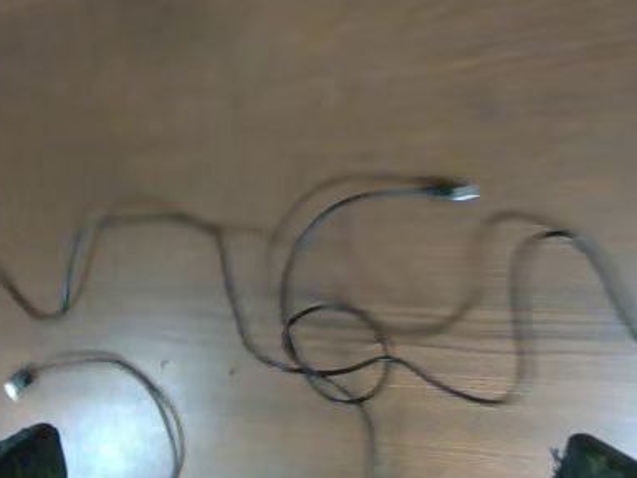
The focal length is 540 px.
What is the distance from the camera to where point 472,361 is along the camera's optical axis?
0.346 m

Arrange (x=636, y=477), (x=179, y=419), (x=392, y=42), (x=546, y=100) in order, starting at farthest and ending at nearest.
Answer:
(x=179, y=419)
(x=392, y=42)
(x=546, y=100)
(x=636, y=477)

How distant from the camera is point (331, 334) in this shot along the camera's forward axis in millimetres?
377

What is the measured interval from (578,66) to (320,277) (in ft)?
0.662

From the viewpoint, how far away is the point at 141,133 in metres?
0.404

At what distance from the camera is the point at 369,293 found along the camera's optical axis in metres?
0.363

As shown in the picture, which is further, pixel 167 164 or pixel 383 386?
pixel 167 164

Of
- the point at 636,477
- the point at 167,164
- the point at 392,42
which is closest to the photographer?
the point at 636,477

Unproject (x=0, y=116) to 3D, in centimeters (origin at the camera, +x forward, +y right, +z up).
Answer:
(44.7, -26.5, 10.2)

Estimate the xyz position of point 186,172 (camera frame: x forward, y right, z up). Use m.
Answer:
(0.396, -0.097, 0.048)

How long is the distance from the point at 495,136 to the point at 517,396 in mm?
164

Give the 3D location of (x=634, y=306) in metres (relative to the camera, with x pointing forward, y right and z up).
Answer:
(0.310, 0.184, -0.040)

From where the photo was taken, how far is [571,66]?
30.4cm

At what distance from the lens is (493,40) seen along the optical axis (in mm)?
316

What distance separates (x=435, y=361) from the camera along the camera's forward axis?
354 mm

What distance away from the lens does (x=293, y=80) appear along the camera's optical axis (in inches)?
14.13

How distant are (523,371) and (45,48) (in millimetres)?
423

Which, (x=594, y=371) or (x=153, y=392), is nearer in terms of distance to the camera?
(x=594, y=371)

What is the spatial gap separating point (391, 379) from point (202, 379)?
0.498ft

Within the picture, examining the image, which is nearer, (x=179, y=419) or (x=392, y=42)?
(x=392, y=42)

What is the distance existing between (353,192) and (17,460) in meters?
0.293

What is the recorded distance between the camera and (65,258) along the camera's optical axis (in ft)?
1.469

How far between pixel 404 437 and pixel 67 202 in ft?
1.056
